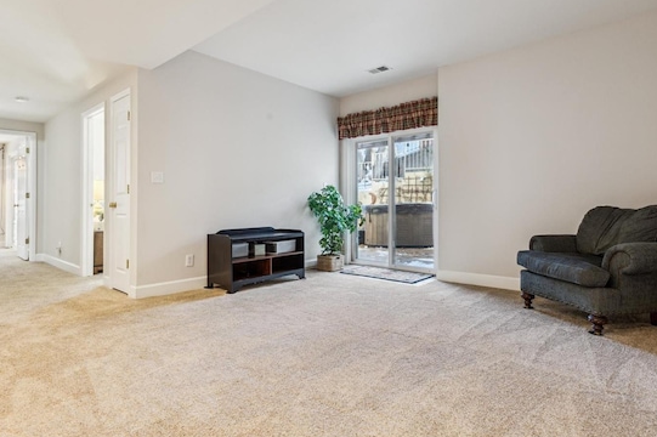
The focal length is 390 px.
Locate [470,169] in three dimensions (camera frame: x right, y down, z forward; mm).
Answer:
(1612, -562, 4474)

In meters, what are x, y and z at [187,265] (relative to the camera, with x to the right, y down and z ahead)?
(-1.48, 0.49, 4.12)

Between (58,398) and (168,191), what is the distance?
2.46 meters

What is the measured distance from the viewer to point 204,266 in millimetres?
4267

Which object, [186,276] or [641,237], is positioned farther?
[186,276]

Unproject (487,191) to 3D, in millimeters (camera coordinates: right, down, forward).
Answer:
(1754, -305, 4361)

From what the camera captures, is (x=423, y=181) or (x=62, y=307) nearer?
(x=62, y=307)

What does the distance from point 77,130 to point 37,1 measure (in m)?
3.02

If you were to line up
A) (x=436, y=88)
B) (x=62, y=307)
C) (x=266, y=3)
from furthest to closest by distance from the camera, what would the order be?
(x=436, y=88) > (x=62, y=307) > (x=266, y=3)

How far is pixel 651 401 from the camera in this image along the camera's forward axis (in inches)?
72.0

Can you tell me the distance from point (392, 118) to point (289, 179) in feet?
5.26

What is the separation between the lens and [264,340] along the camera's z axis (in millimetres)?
2603

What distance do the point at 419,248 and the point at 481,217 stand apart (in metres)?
1.14

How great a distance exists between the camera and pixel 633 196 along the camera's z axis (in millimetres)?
3512

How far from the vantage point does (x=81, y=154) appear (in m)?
4.99

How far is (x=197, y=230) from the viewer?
4.20 metres

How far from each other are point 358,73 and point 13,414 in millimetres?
4463

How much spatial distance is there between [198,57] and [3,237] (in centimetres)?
767

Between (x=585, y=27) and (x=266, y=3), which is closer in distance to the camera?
(x=266, y=3)

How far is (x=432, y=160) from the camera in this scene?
5.08m

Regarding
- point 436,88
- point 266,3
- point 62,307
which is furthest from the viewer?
point 436,88

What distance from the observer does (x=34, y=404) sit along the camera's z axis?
174 centimetres

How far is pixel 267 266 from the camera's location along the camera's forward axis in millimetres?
4450
